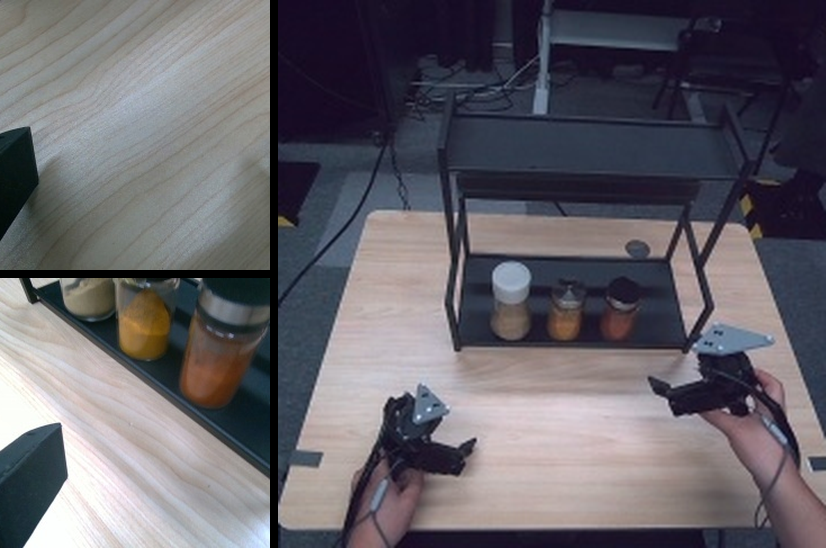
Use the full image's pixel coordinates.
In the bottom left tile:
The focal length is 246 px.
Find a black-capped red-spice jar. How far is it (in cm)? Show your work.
Pixel: (223, 346)
Edge pixels: (189, 331), (257, 348)
Size in pixels = sqrt((257 - 189)^2 + (348 - 331)^2) = 70 px
Actual size ≈ 5.6 cm
Distance = focal length * actual size / size in pixels = 246 * 5.6 / 70 = 19.7 cm
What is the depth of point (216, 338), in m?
0.185
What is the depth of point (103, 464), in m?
0.214
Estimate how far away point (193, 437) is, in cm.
23.7
